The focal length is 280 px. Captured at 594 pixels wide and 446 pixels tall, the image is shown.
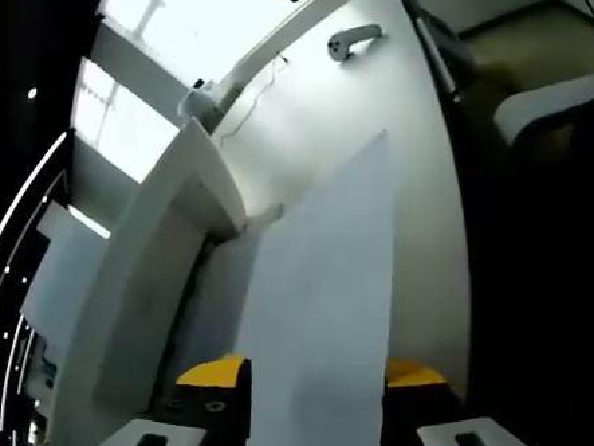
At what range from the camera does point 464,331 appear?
11.7cm

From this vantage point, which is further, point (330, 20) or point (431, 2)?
point (431, 2)

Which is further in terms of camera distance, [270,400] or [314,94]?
[314,94]

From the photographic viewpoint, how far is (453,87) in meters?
0.260

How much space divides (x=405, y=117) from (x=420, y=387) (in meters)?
0.252

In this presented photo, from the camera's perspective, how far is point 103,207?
496.5cm

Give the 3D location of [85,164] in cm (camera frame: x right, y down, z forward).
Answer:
(-378.2, -106.1, 393.9)

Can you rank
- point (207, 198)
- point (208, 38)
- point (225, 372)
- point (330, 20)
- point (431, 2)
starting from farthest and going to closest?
point (208, 38)
point (431, 2)
point (330, 20)
point (207, 198)
point (225, 372)

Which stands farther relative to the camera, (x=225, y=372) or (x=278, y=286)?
(x=278, y=286)

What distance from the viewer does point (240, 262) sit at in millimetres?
276

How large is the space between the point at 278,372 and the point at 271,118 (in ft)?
1.955

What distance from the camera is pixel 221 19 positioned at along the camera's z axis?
197.8 cm

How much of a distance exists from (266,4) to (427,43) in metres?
2.163

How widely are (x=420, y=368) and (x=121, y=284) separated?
219mm

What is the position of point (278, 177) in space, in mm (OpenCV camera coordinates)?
(-27, -64, 400)

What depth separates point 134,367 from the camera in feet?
0.756

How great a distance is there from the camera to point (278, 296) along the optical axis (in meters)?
0.195

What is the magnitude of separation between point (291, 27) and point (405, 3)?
181.0cm

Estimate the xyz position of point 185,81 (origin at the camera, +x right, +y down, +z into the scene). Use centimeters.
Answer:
(-117.3, -148.7, 255.0)

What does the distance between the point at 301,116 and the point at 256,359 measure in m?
0.430

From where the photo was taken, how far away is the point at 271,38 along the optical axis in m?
2.067

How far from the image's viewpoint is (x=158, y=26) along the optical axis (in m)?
2.039

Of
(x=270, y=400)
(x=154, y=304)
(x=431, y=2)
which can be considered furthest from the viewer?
(x=431, y=2)
